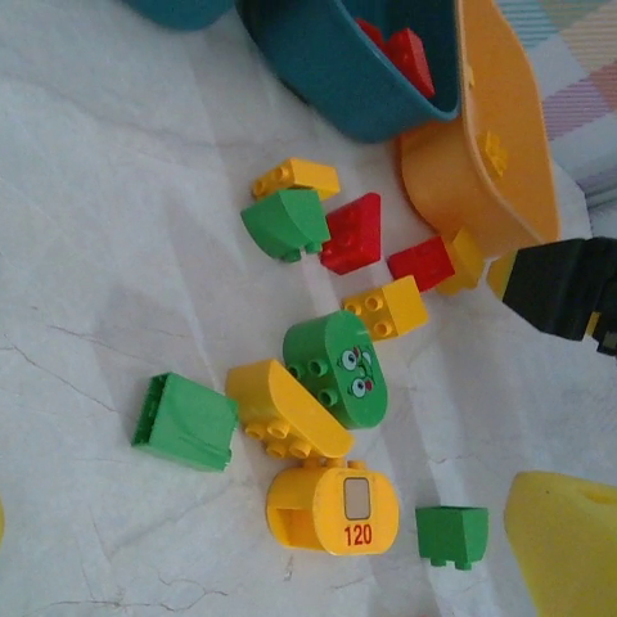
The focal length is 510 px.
Prompt: distance from fingertips to the yellow curved brick at <279, 414> (centimetres)? Just the number.
Response: 13

Prompt: what's the side-to-side gap from the fingers to the green face brick at <328, 352>
In centimetres, please. Just the number. Count right as positive.
Response: 4

Prompt: What's the remaining forward stroke to the green block at <188, 420> (centimetres)? Just the number.
Response: 10

Prompt: Align with the green block at <188, 420>: left or right?
Response: left

